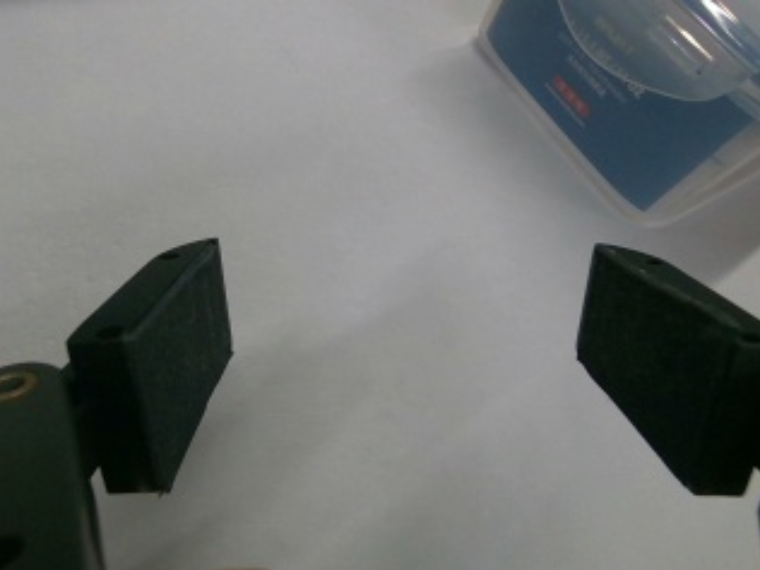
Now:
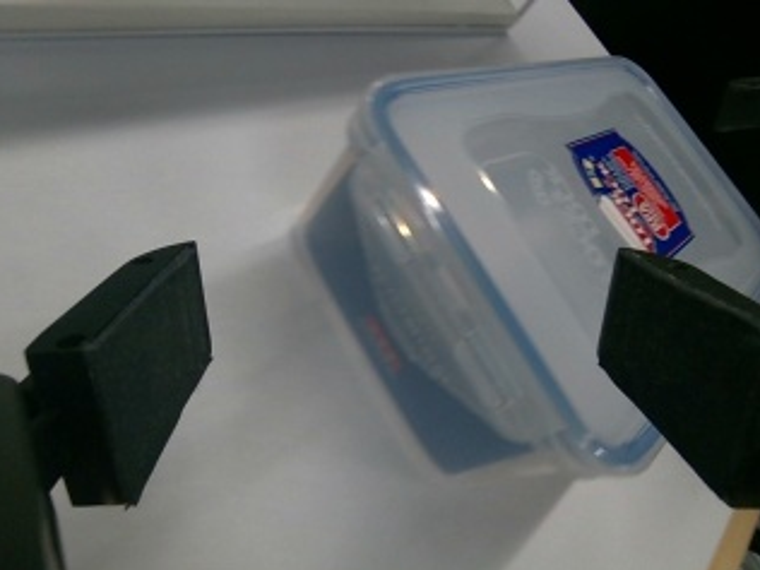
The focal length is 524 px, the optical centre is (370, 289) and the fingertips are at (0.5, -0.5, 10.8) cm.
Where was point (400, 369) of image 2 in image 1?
[589, 113]
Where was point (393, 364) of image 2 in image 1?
[582, 112]
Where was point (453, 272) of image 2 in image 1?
out of view
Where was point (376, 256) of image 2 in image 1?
[566, 6]
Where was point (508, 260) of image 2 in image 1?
out of view
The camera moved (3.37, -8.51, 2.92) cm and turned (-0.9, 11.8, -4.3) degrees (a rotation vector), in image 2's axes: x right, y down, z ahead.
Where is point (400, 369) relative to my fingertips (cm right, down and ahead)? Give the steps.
Same point in image 1: (589, 113)
Lens distortion: small
Corrected for the turn = (589, 113) rotated by (0.9, -11.8, 4.3) degrees = (483, 127)
Shift in y = 127 - 369 = -242 px
Pixels from centre = 127 - 289 = -162 px
Depth = (focal length · move down - pixels from centre · move ahead) / shift = (524 · (-8.51) - (-162) · 2.92) / (-242) = (-4459.24 - (-473.04)) / (-242) = -3986.2 / (-242) = 16.5 cm
Right of the camera = (x - centre x) · depth / focal length = (400 - 370) · 16.5 / 524 = 0.9 cm
Down from the camera = (y - centre y) · depth / focal length = (369 - 289) · 16.5 / 524 = 2.5 cm
Offset = (right, down, depth) - fingertips = (0.9, 2.5, 16.5) - (0.5, -0.5, 10.8) = (0.4, 3.0, 5.7) cm
If I closed now, would that point be between the fingertips? no
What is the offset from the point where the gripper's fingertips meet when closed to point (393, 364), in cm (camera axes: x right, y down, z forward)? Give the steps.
Same point in image 1: (582, 112)
Lens distortion: small
Corrected for the turn = (582, 112) rotated by (0.9, -11.8, 4.3) degrees = (477, 125)
Shift in y = 125 - 364 = -239 px
Pixels from centre = 125 - 289 = -164 px
Depth = (focal length · move down - pixels from centre · move ahead) / shift = (524 · (-8.51) - (-164) · 2.92) / (-239) = (-4459.24 - (-478.88)) / (-239) = -3980.36 / (-239) = 16.7 cm
Right of the camera = (x - centre x) · depth / focal length = (393 - 370) · 16.7 / 524 = 0.7 cm
Down from the camera = (y - centre y) · depth / focal length = (364 - 289) · 16.7 / 524 = 2.4 cm
Offset = (right, down, depth) - fingertips = (0.7, 2.4, 16.7) - (0.5, -0.5, 10.8) = (0.2, 2.9, 5.9) cm
If I closed now, would that point be between the fingertips? no
